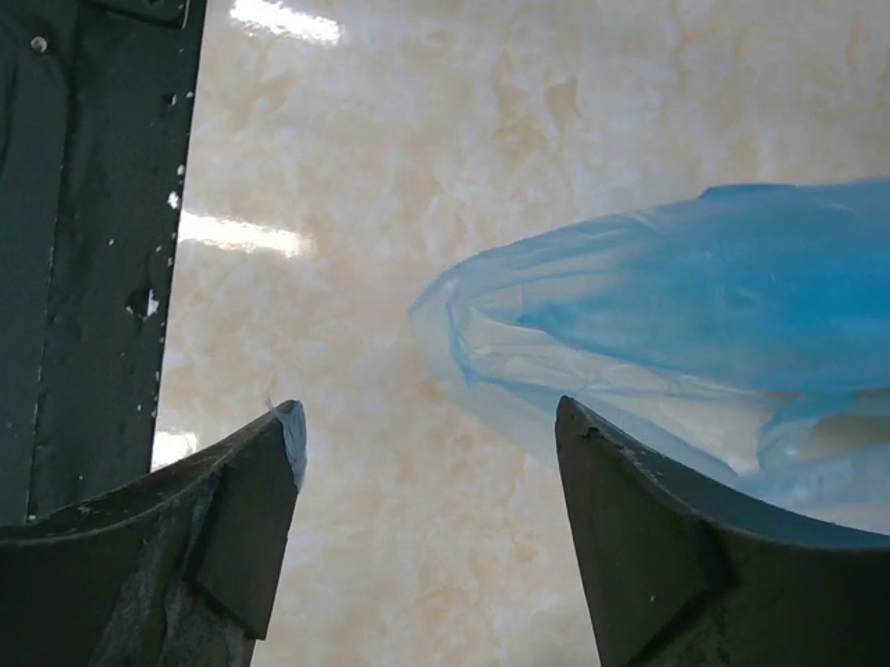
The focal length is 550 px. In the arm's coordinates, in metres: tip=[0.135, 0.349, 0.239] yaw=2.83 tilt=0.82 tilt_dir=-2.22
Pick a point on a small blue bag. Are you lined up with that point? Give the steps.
Small blue bag: pixel (718, 323)
Going straight down, the gripper lands at: (317, 331)
Gap right in the image ≈ 0.314 m
Gap up in the image ≈ 0.002 m
Image right, in the arm's axes = (cos(yaw), sin(yaw)) = (cos(2.83), sin(2.83)) = (-0.952, 0.307)
Image up, in the arm's axes = (-sin(yaw), cos(yaw)) = (-0.307, -0.952)
Move = gap right × image right + gap up × image up = 0.314 × (-0.952, 0.307) + 0.002 × (-0.307, -0.952) = (-0.300, 0.094) m
Target = tip + move = (0.135, 0.349) + (-0.300, 0.094) = (-0.165, 0.443) m
Length of the move = √((-0.300)² + 0.094²) = 0.314 m
Lined up (within 0.02 m)? 0.314 ≥ 0.02, so no
